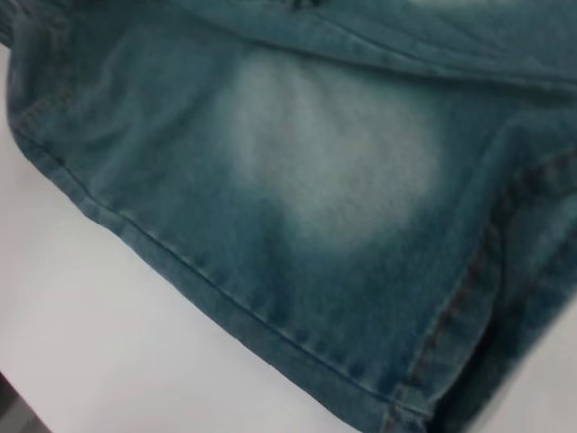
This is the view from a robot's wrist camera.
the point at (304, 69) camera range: 411 mm.
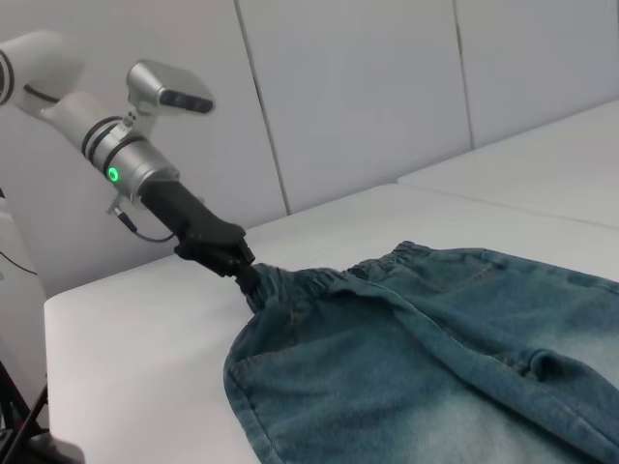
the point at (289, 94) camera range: 942 mm.
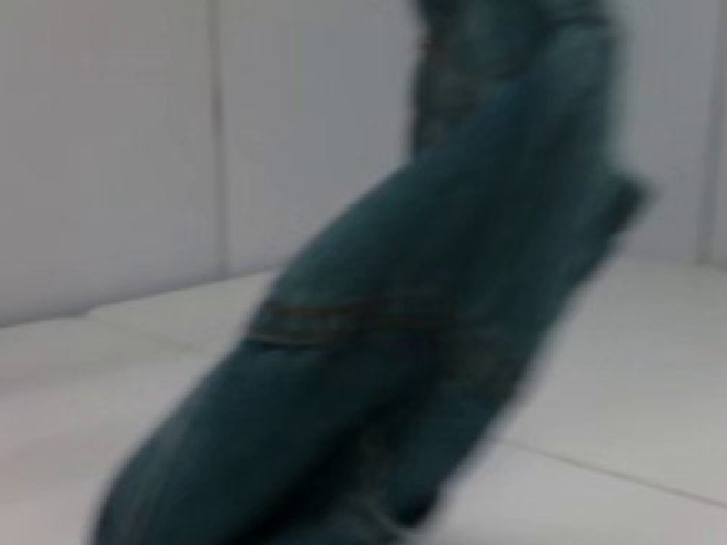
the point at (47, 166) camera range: 823 mm.
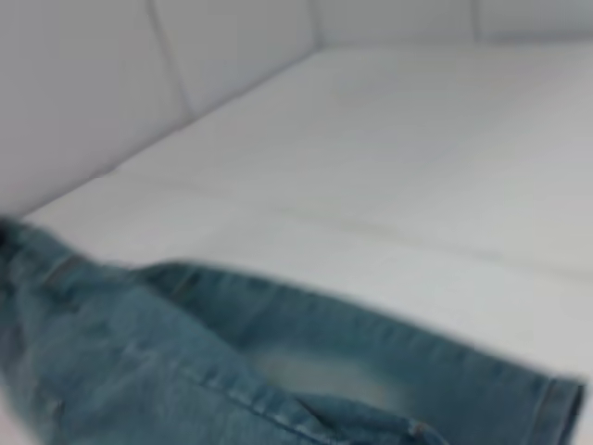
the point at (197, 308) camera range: 562 mm.
